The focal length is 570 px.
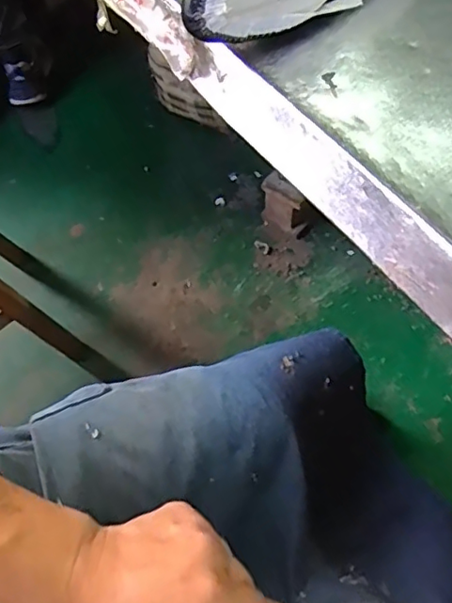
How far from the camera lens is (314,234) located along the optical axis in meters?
1.204

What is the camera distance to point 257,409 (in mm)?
504

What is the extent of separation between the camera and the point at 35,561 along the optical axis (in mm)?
325

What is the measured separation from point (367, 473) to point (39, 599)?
0.320m

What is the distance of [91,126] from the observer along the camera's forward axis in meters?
1.370

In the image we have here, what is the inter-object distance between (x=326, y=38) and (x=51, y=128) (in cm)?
108.1

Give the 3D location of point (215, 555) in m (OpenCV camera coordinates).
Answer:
(-0.008, 0.134, 0.341)

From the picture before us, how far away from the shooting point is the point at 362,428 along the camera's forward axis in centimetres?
56.9

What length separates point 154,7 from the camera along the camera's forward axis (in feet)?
1.727

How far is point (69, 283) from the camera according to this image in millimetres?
1190

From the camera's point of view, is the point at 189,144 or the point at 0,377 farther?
the point at 189,144

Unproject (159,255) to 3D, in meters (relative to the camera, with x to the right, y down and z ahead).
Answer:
(-0.142, -0.100, 1.190)

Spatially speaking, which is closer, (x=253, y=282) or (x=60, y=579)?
(x=60, y=579)

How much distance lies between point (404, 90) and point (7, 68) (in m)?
1.195

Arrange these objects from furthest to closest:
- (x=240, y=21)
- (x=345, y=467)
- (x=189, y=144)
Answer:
(x=189, y=144), (x=345, y=467), (x=240, y=21)

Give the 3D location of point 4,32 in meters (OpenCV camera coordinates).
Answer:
(-0.540, -0.651, 1.258)

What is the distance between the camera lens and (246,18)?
1.435 feet

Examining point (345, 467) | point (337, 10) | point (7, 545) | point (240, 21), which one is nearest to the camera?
point (7, 545)

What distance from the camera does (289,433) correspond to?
0.513 meters

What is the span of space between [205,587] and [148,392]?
200mm

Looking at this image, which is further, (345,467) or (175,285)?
(175,285)

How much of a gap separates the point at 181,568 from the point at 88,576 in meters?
0.051

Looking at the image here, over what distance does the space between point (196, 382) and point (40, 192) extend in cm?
95.0
